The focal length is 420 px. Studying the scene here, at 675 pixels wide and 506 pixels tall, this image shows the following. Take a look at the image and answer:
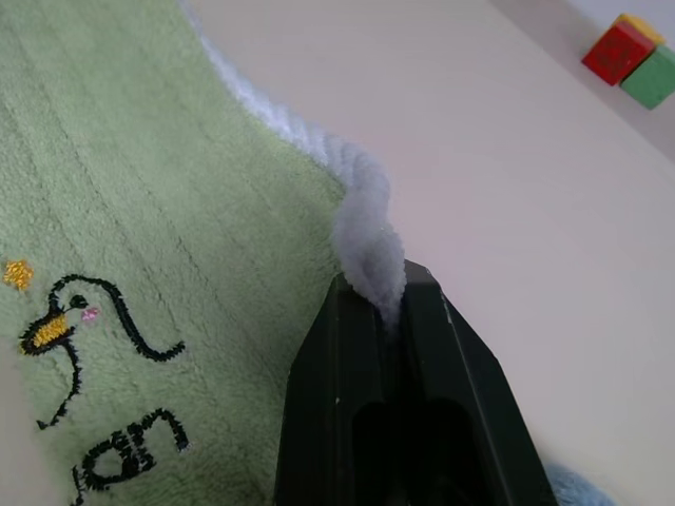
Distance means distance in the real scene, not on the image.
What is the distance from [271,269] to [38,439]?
58 millimetres

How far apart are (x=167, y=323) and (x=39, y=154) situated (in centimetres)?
6.0

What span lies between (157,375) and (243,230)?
0.128 ft

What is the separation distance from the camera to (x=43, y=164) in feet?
0.35

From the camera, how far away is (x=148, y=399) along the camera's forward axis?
8.5 centimetres

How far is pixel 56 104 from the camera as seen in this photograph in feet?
0.39

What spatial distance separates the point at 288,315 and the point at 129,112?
7.9 centimetres

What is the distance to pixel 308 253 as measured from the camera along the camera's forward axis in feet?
0.34

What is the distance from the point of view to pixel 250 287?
0.324ft

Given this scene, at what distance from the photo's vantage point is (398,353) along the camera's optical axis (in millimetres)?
66

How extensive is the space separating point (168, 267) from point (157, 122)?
48mm

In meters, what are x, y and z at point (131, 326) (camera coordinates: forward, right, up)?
(0.092, -0.045, -0.016)

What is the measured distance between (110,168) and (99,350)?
50 mm

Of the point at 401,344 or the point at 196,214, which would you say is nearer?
the point at 401,344

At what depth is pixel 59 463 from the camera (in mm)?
79

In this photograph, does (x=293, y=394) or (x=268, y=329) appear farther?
(x=268, y=329)

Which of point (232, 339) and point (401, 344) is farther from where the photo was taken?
point (232, 339)

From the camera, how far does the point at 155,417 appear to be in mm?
84

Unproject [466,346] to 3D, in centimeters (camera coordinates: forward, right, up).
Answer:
(6.5, 2.0, -1.5)

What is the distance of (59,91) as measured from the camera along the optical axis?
121mm

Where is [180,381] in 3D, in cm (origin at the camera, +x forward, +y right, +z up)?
(8.7, -3.2, -2.7)
